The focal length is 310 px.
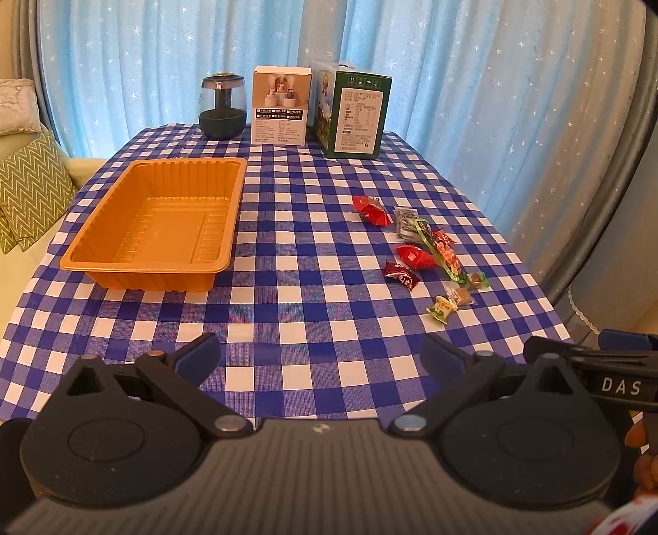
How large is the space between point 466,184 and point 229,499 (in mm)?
1161

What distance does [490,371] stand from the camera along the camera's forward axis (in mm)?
75

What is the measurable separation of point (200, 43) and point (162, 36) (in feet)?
0.541

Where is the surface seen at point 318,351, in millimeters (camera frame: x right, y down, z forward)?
(-2, 95, 311)

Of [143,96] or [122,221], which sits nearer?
[122,221]

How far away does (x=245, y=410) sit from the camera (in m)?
0.252

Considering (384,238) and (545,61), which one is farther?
(545,61)

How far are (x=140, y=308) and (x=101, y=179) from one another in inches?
15.63

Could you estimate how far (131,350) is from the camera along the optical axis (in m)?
0.274

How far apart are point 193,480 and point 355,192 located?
0.555m

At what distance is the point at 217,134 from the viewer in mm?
697

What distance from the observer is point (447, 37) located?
0.723m

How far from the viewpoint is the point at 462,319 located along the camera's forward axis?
0.359 metres

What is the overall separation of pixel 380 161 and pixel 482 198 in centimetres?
56.1

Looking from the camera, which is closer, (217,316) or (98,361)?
(98,361)

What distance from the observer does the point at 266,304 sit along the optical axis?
0.350 m

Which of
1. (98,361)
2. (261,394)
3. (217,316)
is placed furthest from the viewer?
(217,316)

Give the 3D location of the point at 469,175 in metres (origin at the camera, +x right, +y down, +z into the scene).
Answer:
(0.535, -0.304, 0.989)

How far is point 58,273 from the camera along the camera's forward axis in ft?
1.069

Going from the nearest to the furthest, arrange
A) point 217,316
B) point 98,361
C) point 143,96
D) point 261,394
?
point 98,361, point 261,394, point 217,316, point 143,96

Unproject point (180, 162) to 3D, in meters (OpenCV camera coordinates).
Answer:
(-0.239, -0.166, 0.466)

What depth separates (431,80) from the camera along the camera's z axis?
0.831 metres

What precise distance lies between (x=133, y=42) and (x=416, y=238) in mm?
1153
